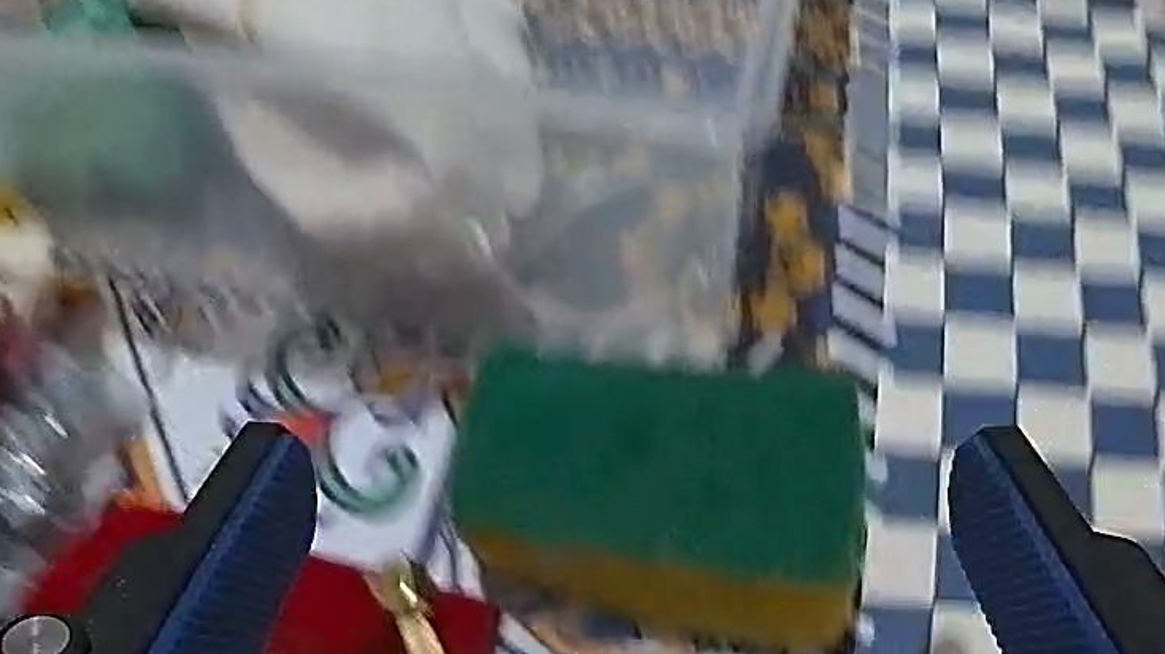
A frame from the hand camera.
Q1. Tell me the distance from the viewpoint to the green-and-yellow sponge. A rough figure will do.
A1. 139 millimetres

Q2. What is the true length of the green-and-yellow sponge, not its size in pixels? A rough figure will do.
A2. 61 millimetres

